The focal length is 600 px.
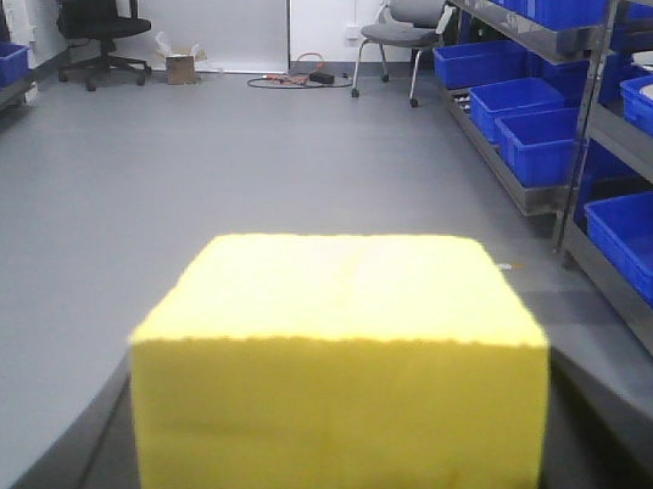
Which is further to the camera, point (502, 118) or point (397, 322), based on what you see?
point (502, 118)

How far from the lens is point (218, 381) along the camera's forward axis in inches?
2.90

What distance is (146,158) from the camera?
3007 millimetres

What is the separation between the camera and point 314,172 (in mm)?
2888

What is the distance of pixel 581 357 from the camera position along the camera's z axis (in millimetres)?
1661

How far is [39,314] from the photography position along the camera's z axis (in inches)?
72.45

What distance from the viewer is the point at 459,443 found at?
7.7 cm

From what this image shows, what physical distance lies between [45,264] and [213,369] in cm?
223.7

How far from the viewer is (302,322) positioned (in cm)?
7.4

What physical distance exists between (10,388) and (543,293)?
1557 mm

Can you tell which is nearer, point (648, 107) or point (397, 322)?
point (397, 322)

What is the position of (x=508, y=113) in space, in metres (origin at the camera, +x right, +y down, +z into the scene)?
(0.757, -0.546, 2.486)

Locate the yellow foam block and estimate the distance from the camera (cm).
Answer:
(340, 380), 7.3 cm

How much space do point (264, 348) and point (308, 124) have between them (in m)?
3.557

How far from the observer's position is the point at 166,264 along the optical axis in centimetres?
210.6

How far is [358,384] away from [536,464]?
0.088ft

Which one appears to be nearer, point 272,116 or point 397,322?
point 397,322

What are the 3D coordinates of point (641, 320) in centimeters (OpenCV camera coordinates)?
(83.6, 20.2, 160.6)
